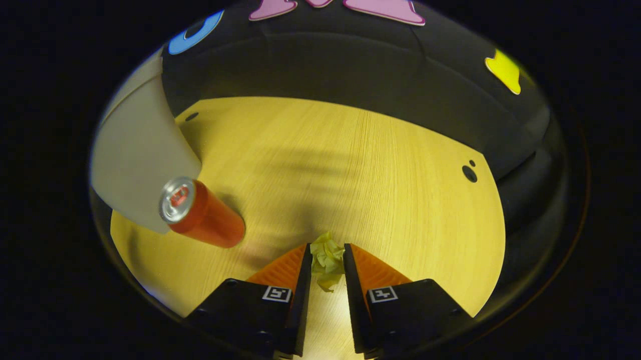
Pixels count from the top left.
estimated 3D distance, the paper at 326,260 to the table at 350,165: 20.8 cm
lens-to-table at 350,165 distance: 29.3 cm
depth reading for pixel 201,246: 19.2 cm
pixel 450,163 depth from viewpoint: 31.6 cm
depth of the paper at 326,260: 13.0 cm
